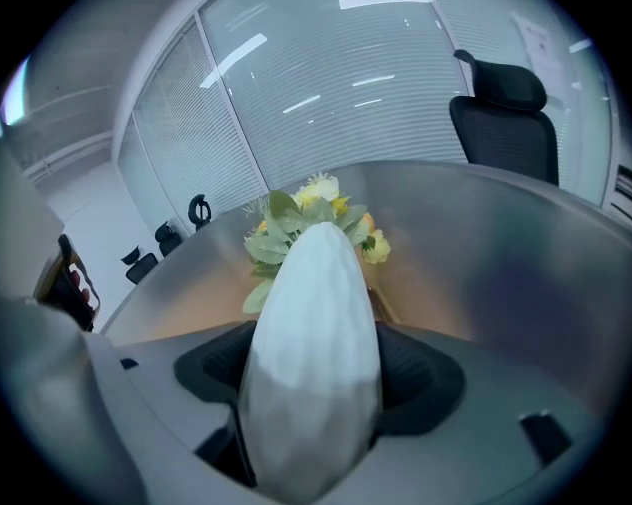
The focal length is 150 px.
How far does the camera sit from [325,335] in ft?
0.21

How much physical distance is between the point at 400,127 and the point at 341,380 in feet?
2.52

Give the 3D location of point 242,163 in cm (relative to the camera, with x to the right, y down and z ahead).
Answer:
(-40.5, -48.9, 71.3)

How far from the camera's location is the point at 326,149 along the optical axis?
0.60 meters

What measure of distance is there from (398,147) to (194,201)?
40.83 inches

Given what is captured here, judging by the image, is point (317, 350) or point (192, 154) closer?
point (317, 350)

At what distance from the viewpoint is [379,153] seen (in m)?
0.55

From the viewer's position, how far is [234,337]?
6.6cm

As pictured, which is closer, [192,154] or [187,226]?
[192,154]

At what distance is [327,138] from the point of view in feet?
1.86

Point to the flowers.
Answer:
[314,221]

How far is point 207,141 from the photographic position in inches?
25.85

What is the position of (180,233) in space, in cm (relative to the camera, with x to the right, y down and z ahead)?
(-139.5, -19.1, 124.6)

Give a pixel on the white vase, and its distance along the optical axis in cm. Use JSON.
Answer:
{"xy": [314, 369], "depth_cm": 5.8}

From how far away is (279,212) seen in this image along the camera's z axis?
0.409ft

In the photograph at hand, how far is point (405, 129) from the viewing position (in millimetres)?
457

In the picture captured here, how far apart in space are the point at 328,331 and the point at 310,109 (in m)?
0.78

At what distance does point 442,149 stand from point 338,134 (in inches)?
17.96

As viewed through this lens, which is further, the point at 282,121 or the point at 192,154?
the point at 192,154
